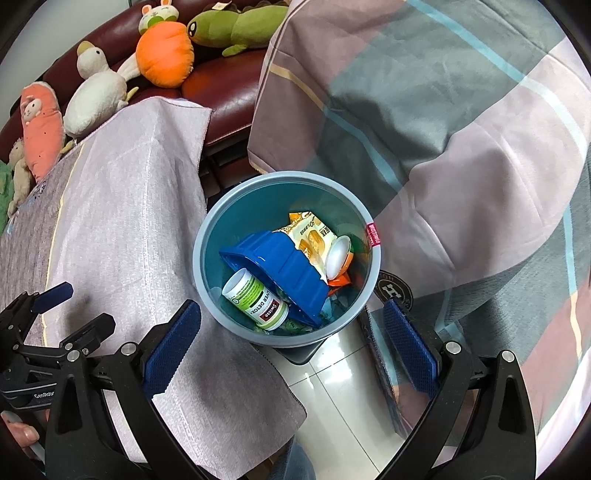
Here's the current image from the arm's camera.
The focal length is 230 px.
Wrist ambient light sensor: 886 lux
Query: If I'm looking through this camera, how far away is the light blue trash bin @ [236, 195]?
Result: 0.314 metres
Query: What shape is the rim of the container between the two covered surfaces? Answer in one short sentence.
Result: The rim is round.
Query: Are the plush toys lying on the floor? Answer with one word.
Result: No
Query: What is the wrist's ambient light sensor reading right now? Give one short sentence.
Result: The ambient light sensor reads 886 lux.
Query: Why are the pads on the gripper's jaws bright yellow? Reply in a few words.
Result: They're blue, not yellow.
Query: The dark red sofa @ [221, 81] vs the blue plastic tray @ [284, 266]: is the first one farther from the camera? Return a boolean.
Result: true
